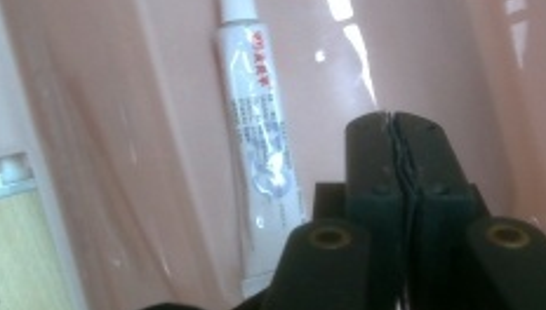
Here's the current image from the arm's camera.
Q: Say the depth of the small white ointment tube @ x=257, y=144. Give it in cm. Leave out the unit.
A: 21.7
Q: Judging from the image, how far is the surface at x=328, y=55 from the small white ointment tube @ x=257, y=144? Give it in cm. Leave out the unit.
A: 5.3
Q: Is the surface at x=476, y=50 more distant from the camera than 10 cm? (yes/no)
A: Yes.
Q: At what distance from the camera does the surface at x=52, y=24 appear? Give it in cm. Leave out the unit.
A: 22.5
